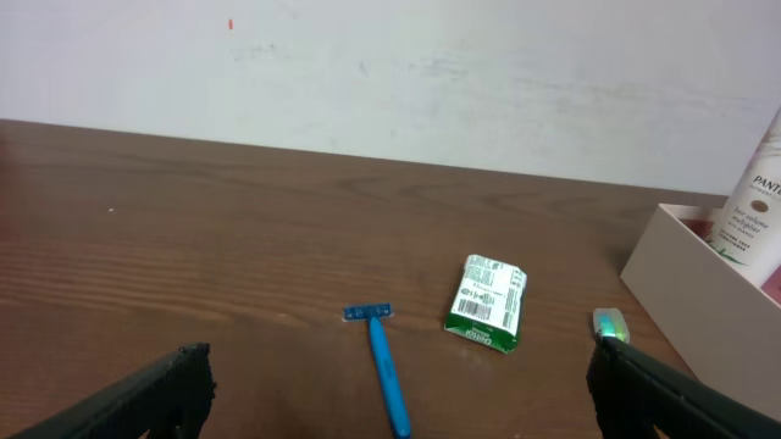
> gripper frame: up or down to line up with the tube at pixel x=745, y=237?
down
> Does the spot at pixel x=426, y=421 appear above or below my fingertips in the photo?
below
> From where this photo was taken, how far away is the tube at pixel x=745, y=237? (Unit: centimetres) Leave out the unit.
30.4
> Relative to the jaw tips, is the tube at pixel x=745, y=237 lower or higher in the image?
higher
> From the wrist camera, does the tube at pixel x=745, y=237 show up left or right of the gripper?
right
